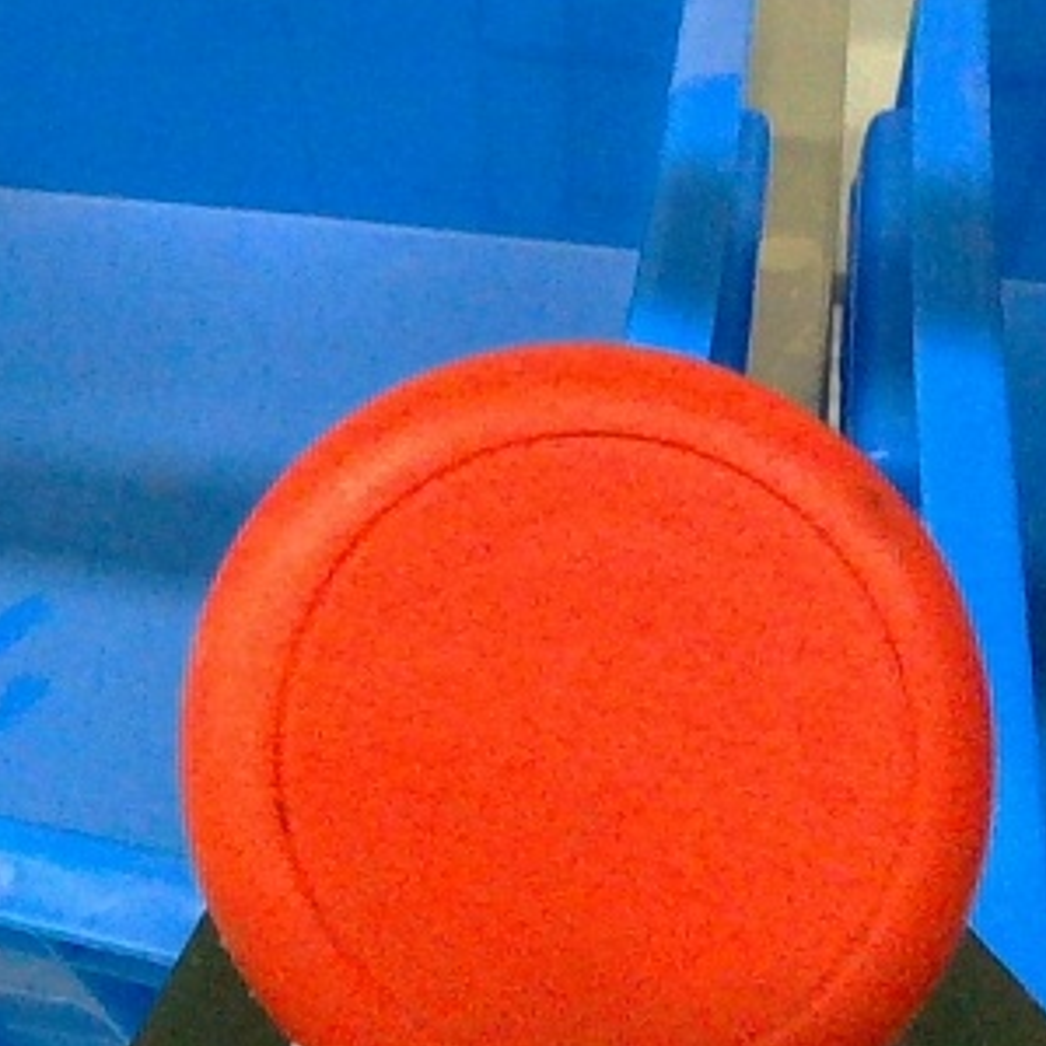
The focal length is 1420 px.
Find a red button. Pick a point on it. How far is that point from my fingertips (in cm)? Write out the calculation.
Where the fingertips would meet: pixel (527, 768), depth ~ 10.0 cm
Red button: pixel (589, 704), depth ~ 6.0 cm
Forward = object depth - fingertip depth = 6.0 - 10.0 = -4.0 cm
Right of the fingertips ~ -0.1 cm
Down from the fingertips ~ -1.2 cm
Distance = sqrt(forward**2 + right**2 + down**2) = sqrt((-4.0)**2 + (-0.1)**2 + (-1.2)**2) = 4.2 cm
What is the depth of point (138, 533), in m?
0.434
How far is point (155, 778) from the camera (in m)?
0.381
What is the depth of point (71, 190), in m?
0.525
